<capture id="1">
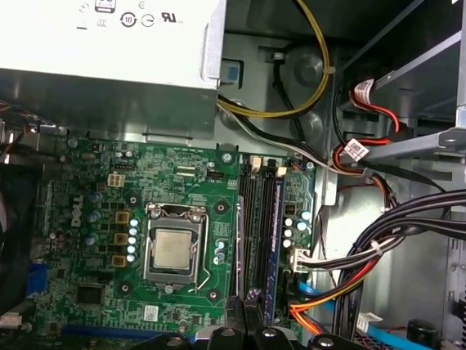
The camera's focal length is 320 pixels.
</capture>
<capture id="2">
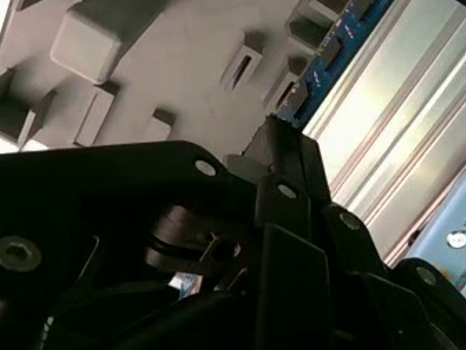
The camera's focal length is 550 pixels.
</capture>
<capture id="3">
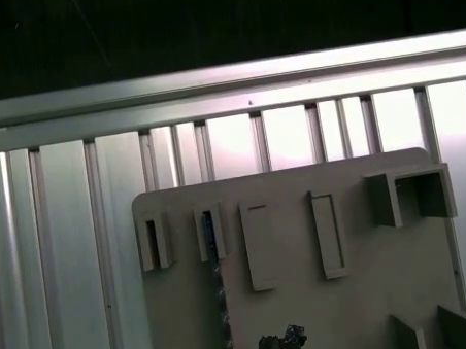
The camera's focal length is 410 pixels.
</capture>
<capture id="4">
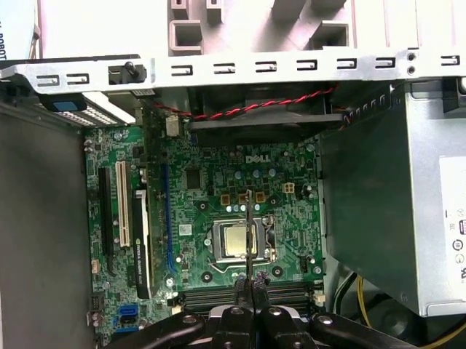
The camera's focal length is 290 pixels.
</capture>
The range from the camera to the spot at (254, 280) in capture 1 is 27.1 cm.
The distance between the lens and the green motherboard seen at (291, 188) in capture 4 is 30.4 cm.
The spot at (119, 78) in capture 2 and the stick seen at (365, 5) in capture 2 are 27.0 cm apart.
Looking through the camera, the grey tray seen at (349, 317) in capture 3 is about 27.1 cm away.
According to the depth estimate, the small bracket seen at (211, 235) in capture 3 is 25.6 cm from the camera.
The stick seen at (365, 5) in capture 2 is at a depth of 16.8 cm.
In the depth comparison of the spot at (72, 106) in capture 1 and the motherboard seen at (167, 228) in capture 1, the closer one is the spot at (72, 106) in capture 1.
